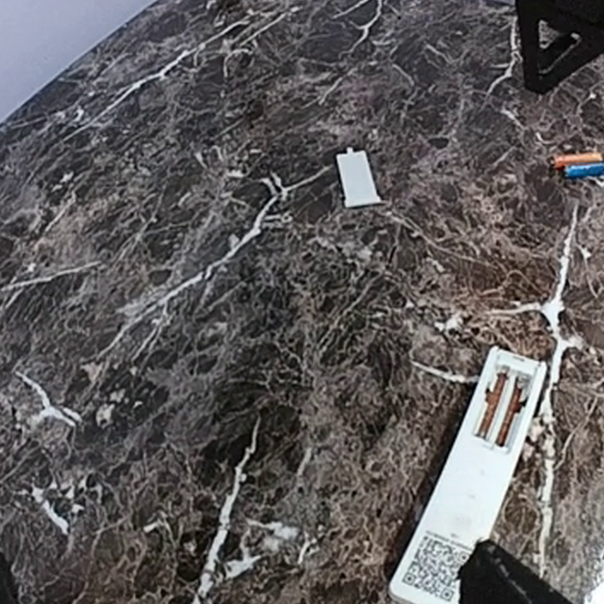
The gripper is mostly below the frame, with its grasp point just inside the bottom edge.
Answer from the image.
| move to the blue battery at (586, 170) in tool frame (m) | 0.272 right, then 0.002 up, then 0.328 forward |
